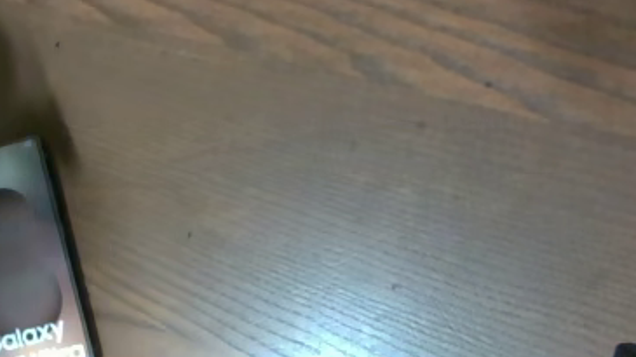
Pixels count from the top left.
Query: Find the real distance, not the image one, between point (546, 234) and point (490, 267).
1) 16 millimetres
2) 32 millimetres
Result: 2) 32 millimetres
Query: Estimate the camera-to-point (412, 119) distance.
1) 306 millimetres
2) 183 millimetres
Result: 1) 306 millimetres
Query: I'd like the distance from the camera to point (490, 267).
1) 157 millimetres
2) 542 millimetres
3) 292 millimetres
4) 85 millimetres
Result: 3) 292 millimetres
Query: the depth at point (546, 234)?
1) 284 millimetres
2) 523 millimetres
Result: 1) 284 millimetres
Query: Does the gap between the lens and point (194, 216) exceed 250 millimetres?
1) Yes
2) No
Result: 1) Yes
